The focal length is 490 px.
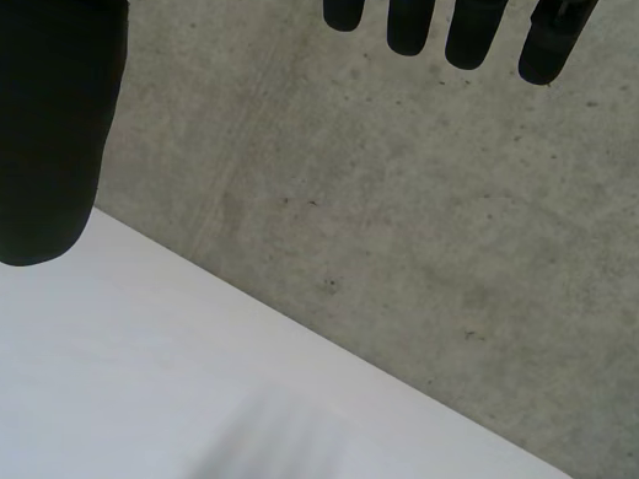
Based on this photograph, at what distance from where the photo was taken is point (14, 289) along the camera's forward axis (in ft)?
1.540

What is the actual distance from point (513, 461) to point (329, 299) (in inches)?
12.40

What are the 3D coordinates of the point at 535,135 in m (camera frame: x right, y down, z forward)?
(0.278, -0.134, 0.613)

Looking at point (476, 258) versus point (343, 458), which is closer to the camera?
point (343, 458)

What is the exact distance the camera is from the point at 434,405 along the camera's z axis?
0.677 metres

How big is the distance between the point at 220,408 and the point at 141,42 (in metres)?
0.544

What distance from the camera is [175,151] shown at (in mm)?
722

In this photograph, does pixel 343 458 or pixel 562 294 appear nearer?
pixel 343 458

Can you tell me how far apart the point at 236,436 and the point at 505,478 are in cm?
34.6

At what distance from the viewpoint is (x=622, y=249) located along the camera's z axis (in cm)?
61.3

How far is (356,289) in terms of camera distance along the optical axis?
0.696 metres

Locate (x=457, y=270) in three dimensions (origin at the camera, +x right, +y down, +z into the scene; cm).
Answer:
(18.8, 4.2, 66.1)

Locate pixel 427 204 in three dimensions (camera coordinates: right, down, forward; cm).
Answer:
(14.6, -4.8, 65.6)

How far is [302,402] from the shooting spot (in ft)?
1.728

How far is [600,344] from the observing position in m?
0.637

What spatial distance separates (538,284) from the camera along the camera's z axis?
642 millimetres

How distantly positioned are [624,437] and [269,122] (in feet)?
2.111

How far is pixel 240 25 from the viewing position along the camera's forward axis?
671mm

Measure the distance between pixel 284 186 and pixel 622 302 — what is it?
18.68 inches

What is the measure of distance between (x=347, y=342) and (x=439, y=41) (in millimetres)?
434
